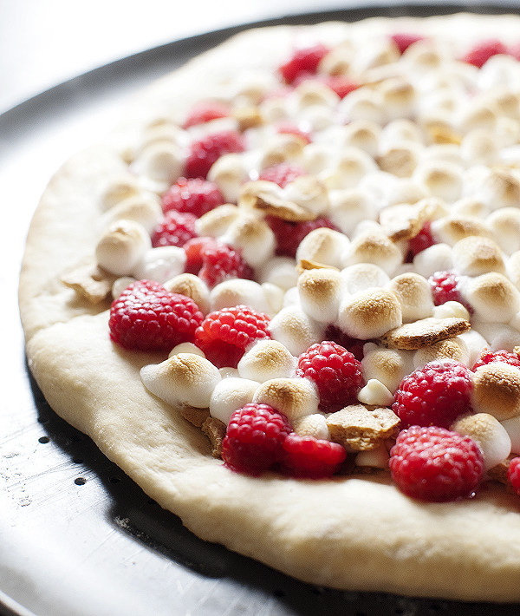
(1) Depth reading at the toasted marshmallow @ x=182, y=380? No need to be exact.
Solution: 10 inches.
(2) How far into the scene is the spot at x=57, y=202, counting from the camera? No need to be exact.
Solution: 12 inches.
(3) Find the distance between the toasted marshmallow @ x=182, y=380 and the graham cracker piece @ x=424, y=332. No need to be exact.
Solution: 2 inches.
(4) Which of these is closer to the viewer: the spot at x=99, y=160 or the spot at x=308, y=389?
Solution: The spot at x=308, y=389.
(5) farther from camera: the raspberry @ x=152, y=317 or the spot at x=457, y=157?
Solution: The spot at x=457, y=157.
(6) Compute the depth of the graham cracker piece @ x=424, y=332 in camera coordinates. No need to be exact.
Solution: 10 inches.
